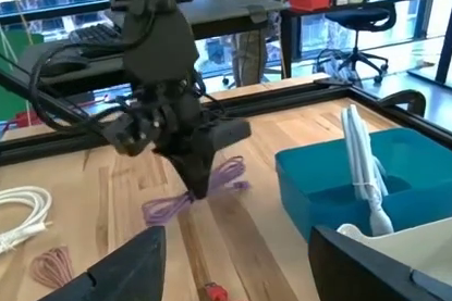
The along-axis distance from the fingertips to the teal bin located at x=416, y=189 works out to 219 mm.
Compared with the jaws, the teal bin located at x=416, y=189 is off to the right.
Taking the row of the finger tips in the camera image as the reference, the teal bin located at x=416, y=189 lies above it.
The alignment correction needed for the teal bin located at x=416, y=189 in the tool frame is 189 mm right and 73 mm down.
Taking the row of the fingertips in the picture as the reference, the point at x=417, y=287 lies below it.
